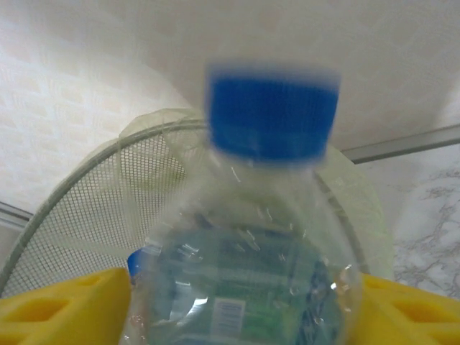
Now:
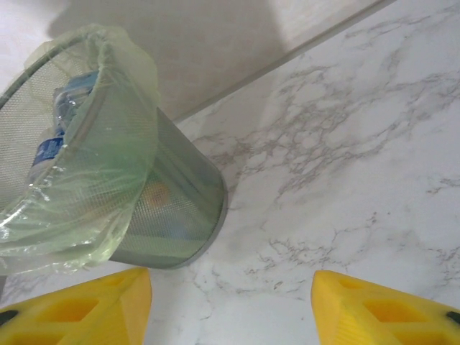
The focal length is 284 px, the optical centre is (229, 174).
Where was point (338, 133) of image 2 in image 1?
out of view
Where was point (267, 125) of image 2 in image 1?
[407, 239]
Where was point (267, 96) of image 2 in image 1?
[406, 191]
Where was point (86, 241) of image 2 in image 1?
out of view
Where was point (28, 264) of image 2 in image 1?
out of view
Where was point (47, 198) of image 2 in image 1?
out of view
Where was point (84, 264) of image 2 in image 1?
out of view
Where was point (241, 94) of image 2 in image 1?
[364, 174]
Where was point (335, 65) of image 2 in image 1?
out of view
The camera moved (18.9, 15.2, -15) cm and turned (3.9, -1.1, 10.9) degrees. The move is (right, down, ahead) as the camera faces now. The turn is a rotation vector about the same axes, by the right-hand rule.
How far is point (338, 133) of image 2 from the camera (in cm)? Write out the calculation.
Same point in image 1: out of view, so can't triangulate
Depth by eye ≈ 43.5 cm
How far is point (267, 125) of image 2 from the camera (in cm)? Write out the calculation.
Same point in image 1: (407, 239)
Lens distortion: small
Corrected for the turn = (407, 239) rotated by (-3.9, 1.1, -10.9) degrees = (428, 224)
Shift in x = 428 - 267 = 161 px
Pixels from centre = 428 - 229 = 199 px
Depth = (focal length * move right - pixels from centre * move ahead) / shift = (284 * 18.9 - 199 * (-15)) / 161 = (5367.6 - (-2985)) / 161 = 8352.6 / 161 = 51.9 cm
